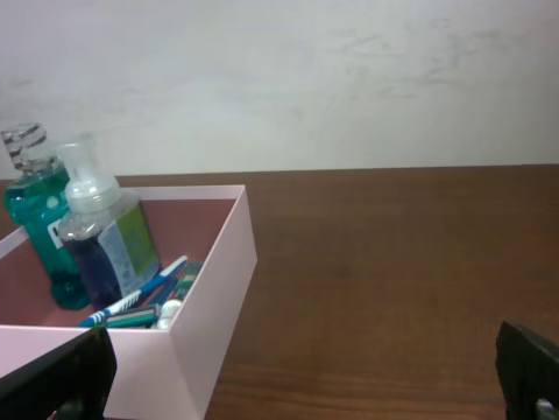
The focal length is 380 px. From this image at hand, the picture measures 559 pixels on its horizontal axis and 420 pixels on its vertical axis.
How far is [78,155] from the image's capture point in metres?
0.315

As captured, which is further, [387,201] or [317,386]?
[387,201]

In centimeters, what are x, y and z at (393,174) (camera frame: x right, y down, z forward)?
(17.9, -5.6, 58.6)

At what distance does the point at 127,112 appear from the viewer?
642 mm

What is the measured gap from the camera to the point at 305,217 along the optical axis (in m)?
0.495

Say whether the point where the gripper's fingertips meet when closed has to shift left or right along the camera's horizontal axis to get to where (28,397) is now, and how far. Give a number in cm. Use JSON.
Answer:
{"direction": "left", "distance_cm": 4.9}

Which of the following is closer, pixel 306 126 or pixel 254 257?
pixel 254 257

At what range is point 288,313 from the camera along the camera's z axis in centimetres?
34.5

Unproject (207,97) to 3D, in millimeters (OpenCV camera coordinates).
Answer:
(-113, -179, 605)

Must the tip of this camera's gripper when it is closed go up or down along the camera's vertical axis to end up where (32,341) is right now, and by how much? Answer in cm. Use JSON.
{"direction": "down", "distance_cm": 4.5}

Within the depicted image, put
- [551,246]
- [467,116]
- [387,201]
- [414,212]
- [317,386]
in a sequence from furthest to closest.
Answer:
[467,116]
[387,201]
[414,212]
[551,246]
[317,386]

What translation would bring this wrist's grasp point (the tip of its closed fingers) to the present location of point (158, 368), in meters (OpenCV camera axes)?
(-0.076, 0.061, 0.136)

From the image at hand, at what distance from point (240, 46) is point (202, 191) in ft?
0.930

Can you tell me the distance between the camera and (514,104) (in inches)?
20.86

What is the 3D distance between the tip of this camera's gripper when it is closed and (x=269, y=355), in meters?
0.227

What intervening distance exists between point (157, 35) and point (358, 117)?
1.071 feet

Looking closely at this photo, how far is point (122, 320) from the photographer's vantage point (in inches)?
11.87

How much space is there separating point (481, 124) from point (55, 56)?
0.675 metres

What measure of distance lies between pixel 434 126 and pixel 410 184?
0.103 metres

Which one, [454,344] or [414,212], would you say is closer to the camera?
[454,344]

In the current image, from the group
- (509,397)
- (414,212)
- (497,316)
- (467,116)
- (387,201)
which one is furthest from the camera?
(467,116)

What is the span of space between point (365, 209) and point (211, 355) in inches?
11.52

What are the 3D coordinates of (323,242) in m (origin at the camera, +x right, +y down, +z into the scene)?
(0.052, 0.037, 0.441)

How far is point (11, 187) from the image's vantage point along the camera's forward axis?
1.073 feet

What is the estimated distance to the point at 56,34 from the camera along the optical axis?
59.6 cm

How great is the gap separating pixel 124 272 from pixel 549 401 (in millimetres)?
342

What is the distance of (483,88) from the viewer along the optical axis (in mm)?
527
